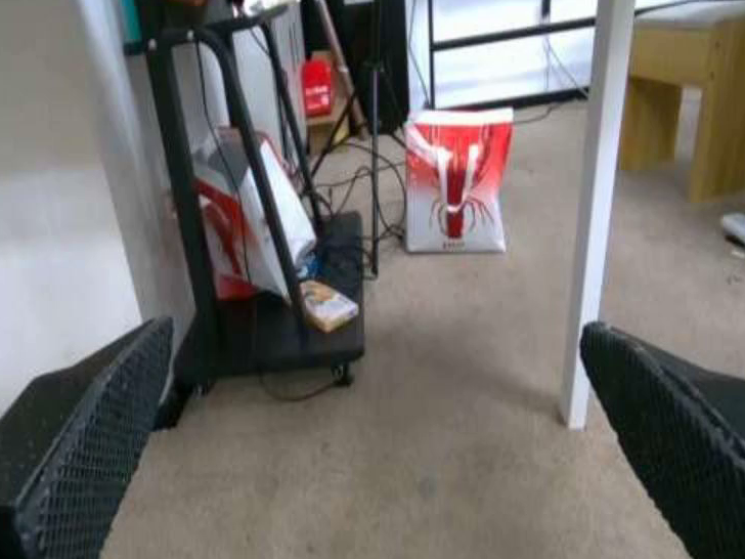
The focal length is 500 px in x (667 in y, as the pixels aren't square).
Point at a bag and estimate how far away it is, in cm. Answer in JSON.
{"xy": [454, 148], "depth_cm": 136.1}
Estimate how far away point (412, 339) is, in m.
1.164
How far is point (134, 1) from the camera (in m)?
0.866
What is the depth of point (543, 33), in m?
2.421
